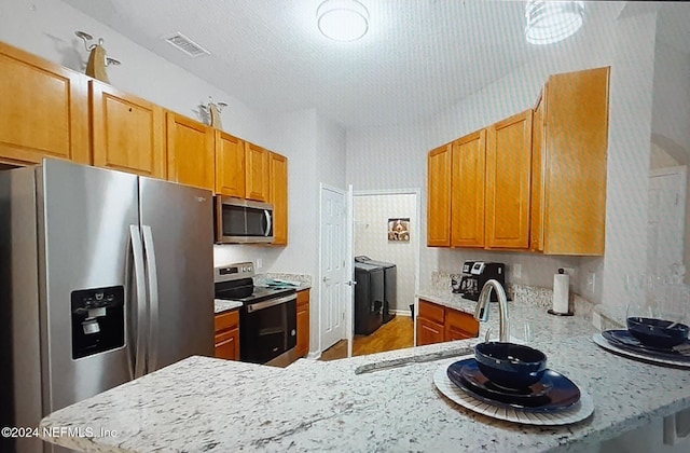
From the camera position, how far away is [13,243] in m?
1.32

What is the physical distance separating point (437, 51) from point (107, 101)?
220cm

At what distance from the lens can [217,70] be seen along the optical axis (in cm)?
266

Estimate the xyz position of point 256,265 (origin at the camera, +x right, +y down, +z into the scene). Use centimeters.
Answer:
(-98, 44, 345)

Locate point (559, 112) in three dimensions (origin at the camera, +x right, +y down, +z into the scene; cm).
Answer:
(121, -64, 176)

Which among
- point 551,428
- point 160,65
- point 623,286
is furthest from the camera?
point 160,65

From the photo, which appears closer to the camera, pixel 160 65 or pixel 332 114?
pixel 160 65

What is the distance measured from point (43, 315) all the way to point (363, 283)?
3.56 meters

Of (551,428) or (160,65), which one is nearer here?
(551,428)

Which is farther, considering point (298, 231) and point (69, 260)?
point (298, 231)

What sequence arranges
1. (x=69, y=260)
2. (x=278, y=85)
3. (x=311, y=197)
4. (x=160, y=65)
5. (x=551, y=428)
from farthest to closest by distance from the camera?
1. (x=311, y=197)
2. (x=278, y=85)
3. (x=160, y=65)
4. (x=69, y=260)
5. (x=551, y=428)

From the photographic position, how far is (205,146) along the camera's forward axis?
2.55m

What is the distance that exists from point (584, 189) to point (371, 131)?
281 centimetres

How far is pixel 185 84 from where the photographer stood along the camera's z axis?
269 cm

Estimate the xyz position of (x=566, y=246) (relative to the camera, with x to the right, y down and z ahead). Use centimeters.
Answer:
(124, 11, 174)

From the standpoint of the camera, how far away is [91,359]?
4.60ft

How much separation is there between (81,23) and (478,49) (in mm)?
2604

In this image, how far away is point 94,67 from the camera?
73.2 inches

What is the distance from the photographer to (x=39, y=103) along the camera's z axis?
1.53 m

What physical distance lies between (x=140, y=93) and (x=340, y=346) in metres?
3.32

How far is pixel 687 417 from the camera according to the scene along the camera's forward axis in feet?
2.90

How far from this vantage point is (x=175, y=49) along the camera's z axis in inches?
92.1

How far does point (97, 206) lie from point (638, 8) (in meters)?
1.86
